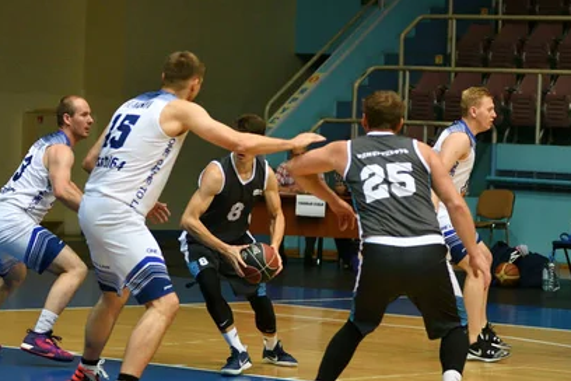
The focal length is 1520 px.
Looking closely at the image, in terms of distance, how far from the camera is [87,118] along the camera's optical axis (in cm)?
968

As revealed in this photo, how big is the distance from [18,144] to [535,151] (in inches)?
305

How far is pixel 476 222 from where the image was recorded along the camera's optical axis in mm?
18144

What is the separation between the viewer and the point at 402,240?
24.2 ft

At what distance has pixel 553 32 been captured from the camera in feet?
67.0

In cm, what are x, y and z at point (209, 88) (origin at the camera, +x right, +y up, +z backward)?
(-117, 155, -2326)

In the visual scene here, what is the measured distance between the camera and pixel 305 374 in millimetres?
9624

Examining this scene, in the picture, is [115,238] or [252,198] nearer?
[115,238]

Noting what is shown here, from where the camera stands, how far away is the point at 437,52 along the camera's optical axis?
21.9 meters

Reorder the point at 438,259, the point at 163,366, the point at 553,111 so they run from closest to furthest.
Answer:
the point at 438,259 → the point at 163,366 → the point at 553,111

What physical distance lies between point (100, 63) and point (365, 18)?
159 inches

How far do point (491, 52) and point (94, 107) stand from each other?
5.94 meters

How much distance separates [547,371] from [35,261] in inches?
137

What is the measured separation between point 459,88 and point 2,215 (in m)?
10.7

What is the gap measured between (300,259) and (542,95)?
377 cm

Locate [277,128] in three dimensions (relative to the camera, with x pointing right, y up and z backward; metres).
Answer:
(-0.11, 0.85, -20.86)

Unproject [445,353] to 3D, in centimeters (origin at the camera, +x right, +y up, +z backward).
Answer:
(79, -80, -747)

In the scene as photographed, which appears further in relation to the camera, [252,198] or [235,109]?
[235,109]

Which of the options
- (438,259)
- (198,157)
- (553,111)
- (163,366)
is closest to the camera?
(438,259)

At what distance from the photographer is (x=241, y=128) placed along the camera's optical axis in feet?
32.6

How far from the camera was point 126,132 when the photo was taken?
7575mm

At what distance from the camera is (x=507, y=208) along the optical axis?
1817 centimetres

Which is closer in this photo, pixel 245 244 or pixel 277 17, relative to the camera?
pixel 245 244
